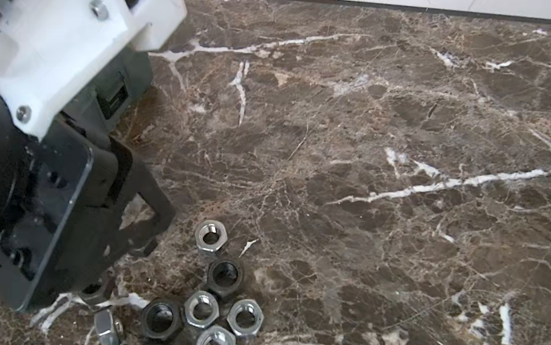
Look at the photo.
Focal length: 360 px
Input: From where this photo was taken, how far away is the surface at column 256, row 260?
1. 243 millimeters
2. 450 millimeters
Output: 1.
Input: I'd like to know the distance between the nuts located at column 210, row 317 and the surface at column 234, row 286. (in millimetres) No need to be exact.
Output: 23 millimeters
Input: Tell me if the nuts located at column 210, row 317 is beyond 300 millimeters from the camera.
1. Yes
2. No
Output: 2.
